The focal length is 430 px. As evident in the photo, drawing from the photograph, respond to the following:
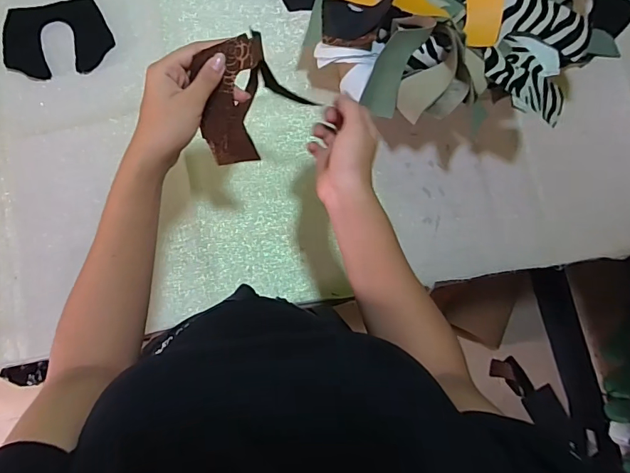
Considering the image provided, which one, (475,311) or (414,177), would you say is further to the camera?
(475,311)

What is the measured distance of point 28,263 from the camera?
1.854ft

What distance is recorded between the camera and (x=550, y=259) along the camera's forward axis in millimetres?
713

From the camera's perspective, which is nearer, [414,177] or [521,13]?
[521,13]

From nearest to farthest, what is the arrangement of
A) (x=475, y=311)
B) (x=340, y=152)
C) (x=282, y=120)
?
(x=340, y=152)
(x=282, y=120)
(x=475, y=311)

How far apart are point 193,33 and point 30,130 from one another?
289 mm

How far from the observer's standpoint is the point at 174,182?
61.9cm

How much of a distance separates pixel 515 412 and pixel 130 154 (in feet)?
4.806

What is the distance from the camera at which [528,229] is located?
2.344 ft

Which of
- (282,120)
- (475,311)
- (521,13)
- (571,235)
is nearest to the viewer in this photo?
(521,13)

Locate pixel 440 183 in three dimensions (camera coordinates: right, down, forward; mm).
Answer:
(187, -83, 690)

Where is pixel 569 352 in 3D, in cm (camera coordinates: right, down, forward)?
(76.3, 34.9, 146.3)

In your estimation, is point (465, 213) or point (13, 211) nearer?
point (13, 211)

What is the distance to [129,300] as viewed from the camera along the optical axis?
0.370 meters

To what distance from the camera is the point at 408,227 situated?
0.676 metres

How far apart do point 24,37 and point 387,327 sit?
66.3 centimetres

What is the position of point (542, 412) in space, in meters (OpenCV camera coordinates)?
(0.671, 0.523, 1.439)

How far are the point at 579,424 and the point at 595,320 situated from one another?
0.398 metres

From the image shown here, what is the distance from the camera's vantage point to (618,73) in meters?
0.735

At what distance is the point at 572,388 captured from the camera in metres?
1.466

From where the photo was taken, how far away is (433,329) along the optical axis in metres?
0.427

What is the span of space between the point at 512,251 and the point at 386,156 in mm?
235

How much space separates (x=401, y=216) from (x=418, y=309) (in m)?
0.270
